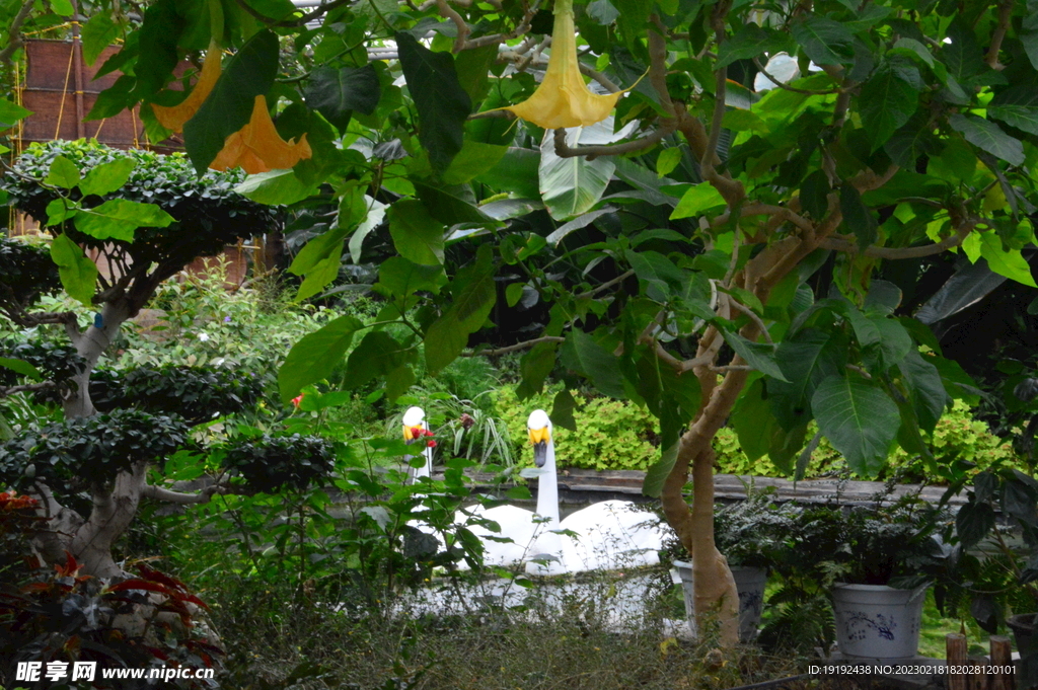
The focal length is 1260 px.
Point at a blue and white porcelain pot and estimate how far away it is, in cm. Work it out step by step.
Position in the image: (877, 620)
Endpoints: (832, 610), (918, 629)
Span in pixels = √((918 - 832)² + (629 - 610)²) = 88 px
Actual span ≈ 30.8 cm
Depth = focal length × actual span / span in pixels = 1260 × 30.8 / 88 = 441.0 cm
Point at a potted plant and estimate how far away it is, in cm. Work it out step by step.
Position in the image: (874, 569)
Endpoints: (860, 506), (893, 657)
Span in pixels = √((893 - 860)² + (657 - 506)²) = 155 px
Actual span ≈ 54.9 cm
Depth = focal length × actual span / span in pixels = 1260 × 54.9 / 155 = 446.3 cm
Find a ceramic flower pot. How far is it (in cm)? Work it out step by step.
Position in the image: (744, 589)
Endpoints: (675, 578), (763, 606)
Span in pixels = √((763 - 675)² + (606 - 578)²) = 92 px
Actual span ≈ 33.8 cm
Depth = focal length × actual span / span in pixels = 1260 × 33.8 / 92 = 462.9 cm
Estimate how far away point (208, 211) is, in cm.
393.4
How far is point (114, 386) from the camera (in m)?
4.36
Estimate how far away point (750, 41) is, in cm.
256.6
